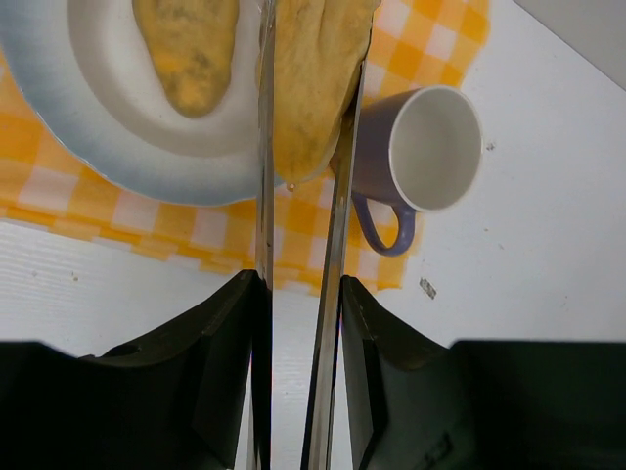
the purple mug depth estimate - 28.4 cm
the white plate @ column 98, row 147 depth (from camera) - 21.9 cm
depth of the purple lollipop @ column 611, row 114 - purple lollipop not found
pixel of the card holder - no card holder in this image
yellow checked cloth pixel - column 59, row 191
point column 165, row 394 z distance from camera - 6.1 cm
